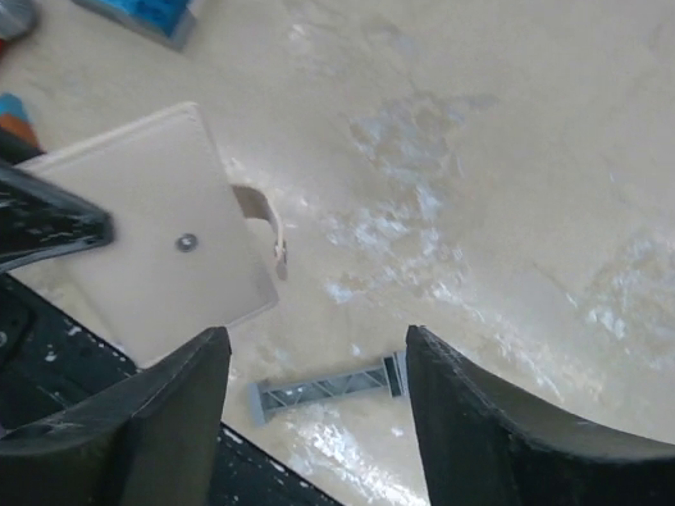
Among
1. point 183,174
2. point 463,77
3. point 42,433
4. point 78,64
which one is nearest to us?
point 42,433

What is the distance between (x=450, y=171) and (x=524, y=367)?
0.162 m

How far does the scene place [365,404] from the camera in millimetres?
391

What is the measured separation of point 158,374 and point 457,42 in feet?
1.302

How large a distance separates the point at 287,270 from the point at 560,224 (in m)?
0.215

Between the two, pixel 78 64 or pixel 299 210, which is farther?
pixel 78 64

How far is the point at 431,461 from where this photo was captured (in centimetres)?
11.6

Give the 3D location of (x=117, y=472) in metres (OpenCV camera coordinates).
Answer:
(-0.031, 0.031, 0.068)

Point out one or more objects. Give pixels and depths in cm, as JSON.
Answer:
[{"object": "pale card holder", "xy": [173, 238], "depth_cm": 20.6}, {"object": "beige table", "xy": [514, 155], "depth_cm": 40.2}]

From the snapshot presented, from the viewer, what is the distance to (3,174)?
166 mm

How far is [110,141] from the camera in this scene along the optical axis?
179 mm

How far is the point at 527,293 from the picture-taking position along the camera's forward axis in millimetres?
387

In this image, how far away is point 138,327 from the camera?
0.215 m

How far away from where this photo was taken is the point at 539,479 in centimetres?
6.0

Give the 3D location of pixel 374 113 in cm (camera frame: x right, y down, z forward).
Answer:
(3.0, -11.4, 42.0)

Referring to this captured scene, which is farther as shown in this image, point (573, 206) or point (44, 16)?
point (44, 16)

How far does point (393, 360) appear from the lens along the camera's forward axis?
362mm

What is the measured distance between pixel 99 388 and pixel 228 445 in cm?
12.3
